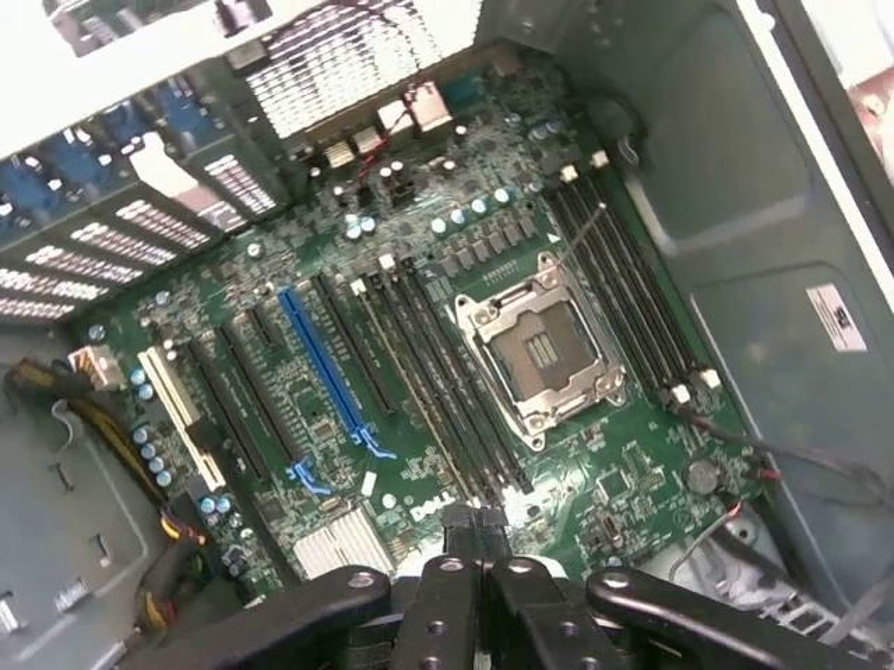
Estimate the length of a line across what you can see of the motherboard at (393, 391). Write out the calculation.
Actual size: about 30.7 cm
Edge pixels: (188, 493), (658, 261)
Apparent size = sqrt((658 - 188)^2 + (493 - 261)^2) = 524 px
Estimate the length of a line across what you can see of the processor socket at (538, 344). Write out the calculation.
Actual size: about 8.2 cm
Edge pixels: (510, 289), (574, 413)
Apparent size = sqrt((574 - 510)^2 + (413 - 289)^2) = 140 px
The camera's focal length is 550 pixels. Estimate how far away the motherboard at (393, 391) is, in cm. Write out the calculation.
Depth = focal length * actual size / apparent size = 550 * 30.7 / 524 = 32.2 cm
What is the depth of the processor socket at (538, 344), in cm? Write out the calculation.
Depth = focal length * actual size / apparent size = 550 * 8.2 / 140 = 32.2 cm
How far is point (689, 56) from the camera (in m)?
0.233
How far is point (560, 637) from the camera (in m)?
0.080
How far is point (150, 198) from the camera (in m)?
0.225
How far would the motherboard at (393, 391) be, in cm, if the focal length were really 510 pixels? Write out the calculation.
Depth = focal length * actual size / apparent size = 510 * 30.7 / 524 = 29.9 cm
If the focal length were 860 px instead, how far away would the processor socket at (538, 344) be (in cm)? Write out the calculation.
Depth = focal length * actual size / apparent size = 860 * 8.2 / 140 = 50.4 cm
